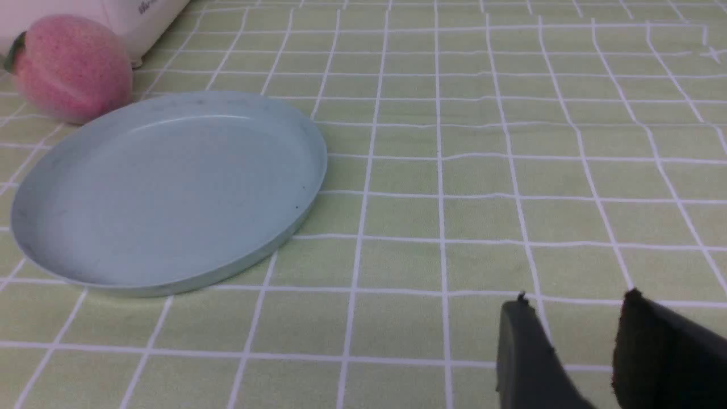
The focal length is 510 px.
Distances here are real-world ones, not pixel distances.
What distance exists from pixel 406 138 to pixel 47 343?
249 millimetres

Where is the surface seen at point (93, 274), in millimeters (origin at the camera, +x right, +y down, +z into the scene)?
(-153, 33, 282)

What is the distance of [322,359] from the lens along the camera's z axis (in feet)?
0.799

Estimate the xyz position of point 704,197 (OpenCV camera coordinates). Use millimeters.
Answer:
(202, -10, 317)

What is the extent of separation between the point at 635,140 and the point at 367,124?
0.625 ft

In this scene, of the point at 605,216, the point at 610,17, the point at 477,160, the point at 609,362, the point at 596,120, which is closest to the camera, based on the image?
the point at 609,362

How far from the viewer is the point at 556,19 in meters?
0.511

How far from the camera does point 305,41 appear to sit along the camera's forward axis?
49.2 cm

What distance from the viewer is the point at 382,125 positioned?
38.7 cm

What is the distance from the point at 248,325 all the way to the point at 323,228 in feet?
0.245

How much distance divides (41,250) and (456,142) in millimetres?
267

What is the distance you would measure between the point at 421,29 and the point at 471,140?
0.188 meters

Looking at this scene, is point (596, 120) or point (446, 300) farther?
point (596, 120)

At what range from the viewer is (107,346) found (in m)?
0.254

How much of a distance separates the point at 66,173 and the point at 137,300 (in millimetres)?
126

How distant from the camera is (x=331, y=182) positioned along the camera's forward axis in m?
0.339

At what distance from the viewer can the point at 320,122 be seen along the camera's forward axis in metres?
0.392

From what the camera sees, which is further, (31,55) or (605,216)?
(31,55)

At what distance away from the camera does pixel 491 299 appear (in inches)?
10.47

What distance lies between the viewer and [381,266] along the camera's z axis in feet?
0.932

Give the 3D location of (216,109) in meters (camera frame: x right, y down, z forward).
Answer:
(-0.119, -0.078, 0.390)

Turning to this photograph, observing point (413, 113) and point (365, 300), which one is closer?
point (365, 300)

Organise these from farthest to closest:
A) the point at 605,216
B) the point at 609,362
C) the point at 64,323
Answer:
the point at 605,216 > the point at 64,323 > the point at 609,362
